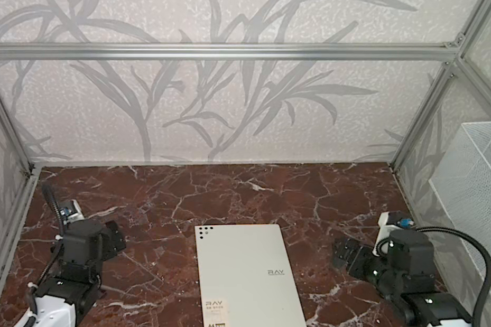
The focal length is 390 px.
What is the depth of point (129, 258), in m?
1.024
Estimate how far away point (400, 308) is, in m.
0.593
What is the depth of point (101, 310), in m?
0.930
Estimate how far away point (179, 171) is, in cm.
122.4
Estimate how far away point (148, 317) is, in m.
0.920
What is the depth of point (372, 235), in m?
1.075
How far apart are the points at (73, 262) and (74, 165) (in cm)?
66.0
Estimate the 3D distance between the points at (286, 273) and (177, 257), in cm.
28.4
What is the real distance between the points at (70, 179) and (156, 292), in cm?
48.0
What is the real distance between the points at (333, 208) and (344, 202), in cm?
4.4
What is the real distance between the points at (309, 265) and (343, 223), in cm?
18.1
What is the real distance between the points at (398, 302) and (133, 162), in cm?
88.9
